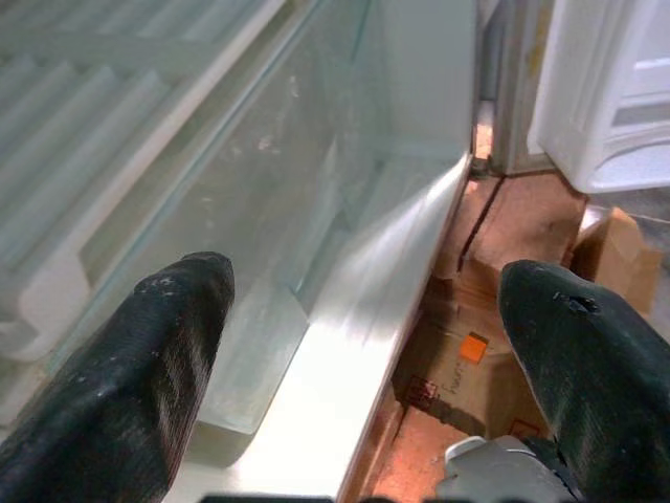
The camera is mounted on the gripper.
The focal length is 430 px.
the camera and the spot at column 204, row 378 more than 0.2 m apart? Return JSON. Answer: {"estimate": false}
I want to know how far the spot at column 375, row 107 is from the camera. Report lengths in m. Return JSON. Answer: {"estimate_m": 0.418}
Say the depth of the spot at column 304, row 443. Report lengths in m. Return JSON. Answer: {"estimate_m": 0.346}
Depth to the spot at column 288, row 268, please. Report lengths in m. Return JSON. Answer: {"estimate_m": 0.359}
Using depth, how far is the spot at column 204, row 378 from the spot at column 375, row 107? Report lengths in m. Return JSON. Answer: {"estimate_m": 0.378}
